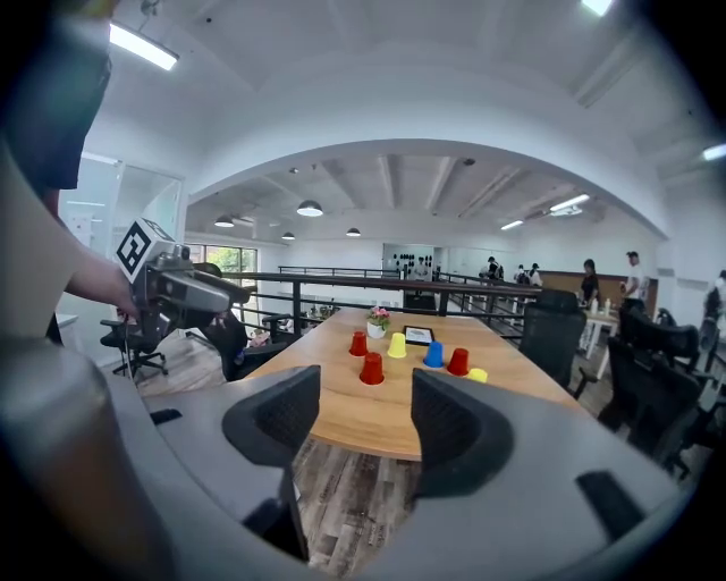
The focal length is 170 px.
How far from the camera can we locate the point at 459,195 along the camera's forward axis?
4350 millimetres

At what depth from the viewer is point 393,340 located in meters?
0.620

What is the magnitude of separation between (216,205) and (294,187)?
2414 mm

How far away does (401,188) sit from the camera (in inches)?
183.39

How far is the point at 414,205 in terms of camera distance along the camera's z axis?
219.33 inches

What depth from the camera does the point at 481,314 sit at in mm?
1199

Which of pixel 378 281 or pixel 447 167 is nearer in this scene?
pixel 378 281

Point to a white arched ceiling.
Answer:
(432, 115)

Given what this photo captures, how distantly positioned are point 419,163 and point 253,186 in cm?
437.2

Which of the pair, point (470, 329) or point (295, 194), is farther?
point (295, 194)

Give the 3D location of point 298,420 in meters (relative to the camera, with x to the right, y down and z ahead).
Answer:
(-0.033, 0.066, 0.069)

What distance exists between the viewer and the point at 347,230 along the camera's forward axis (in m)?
6.280

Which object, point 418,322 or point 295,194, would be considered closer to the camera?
point 418,322

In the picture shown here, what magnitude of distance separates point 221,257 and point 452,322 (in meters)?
6.852

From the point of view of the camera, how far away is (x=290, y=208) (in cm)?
536.0

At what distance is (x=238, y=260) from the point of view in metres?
5.538

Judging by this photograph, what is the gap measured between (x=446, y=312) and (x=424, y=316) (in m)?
0.234

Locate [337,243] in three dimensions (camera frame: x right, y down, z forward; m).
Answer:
(-1.151, -1.717, 6.557)
